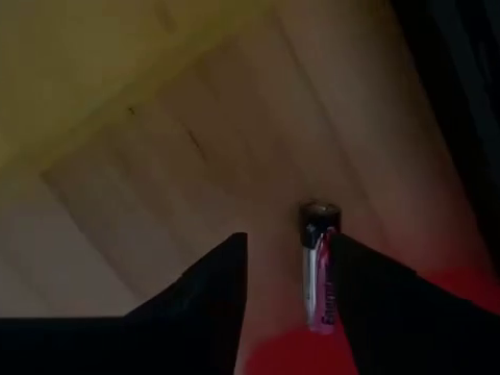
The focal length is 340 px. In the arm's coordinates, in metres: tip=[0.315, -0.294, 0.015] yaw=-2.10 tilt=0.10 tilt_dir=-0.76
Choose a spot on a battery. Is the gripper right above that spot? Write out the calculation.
Battery: pixel (320, 214)
Spot straight below the gripper: (281, 224)
Error right in the picture ≈ 0.012 m
Error up in the picture ≈ 0.007 m
Picture right, in the arm's axes = (cos(yaw), sin(yaw)) = (cos(-2.10), sin(-2.10)) = (-0.505, -0.863)
Picture up, in the arm's axes = (-sin(yaw), cos(yaw)) = (0.863, -0.505)
Move = error right * picture right + error up * picture up = 0.012 * (-0.505, -0.863) + 0.007 * (0.863, -0.505) = (0.000, -0.014) m
Goal = tip + move = (0.315, -0.294) + (0.000, -0.014) = (0.315, -0.308) m
Distance to move = sqrt(0.000^2 + (-0.014)^2) = 0.014 m
Lined up (within 0.02 m)? 0.014 < 0.02, so yes
